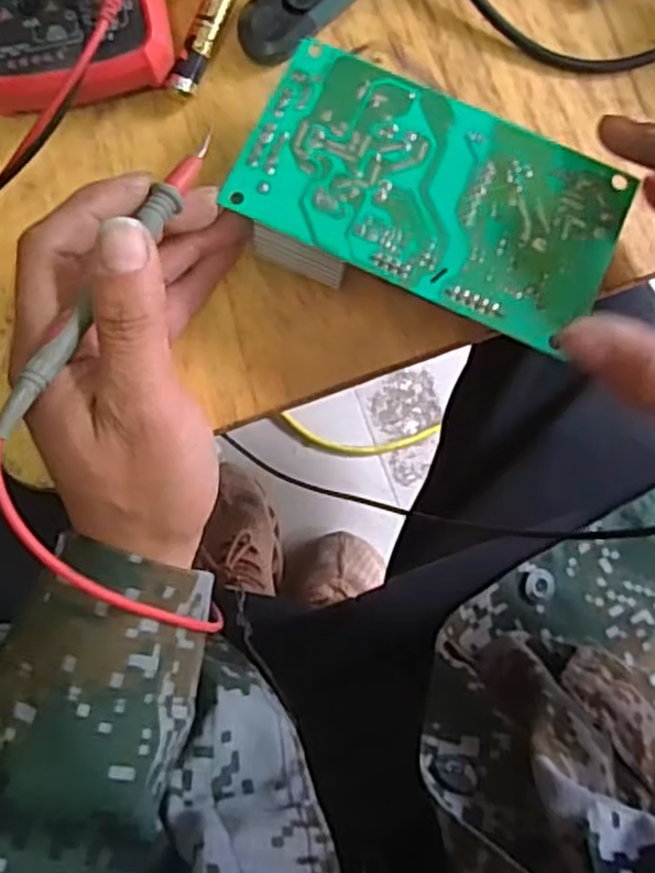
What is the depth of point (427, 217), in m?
0.312
